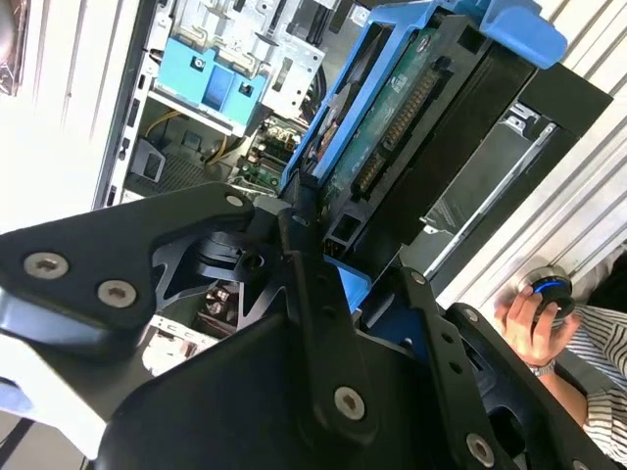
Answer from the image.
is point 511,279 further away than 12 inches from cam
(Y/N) Y
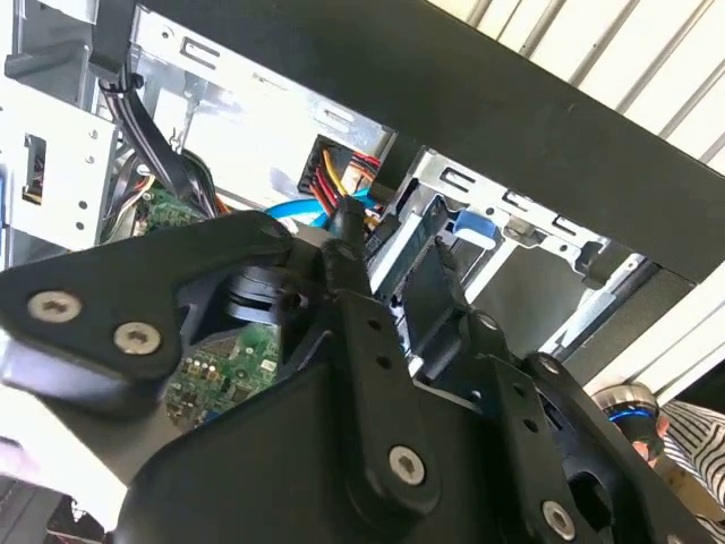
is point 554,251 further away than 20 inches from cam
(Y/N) N
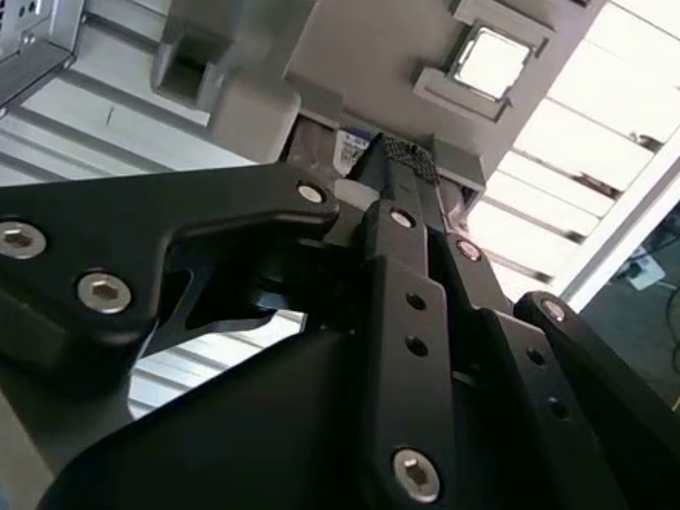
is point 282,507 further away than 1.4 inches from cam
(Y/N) Y
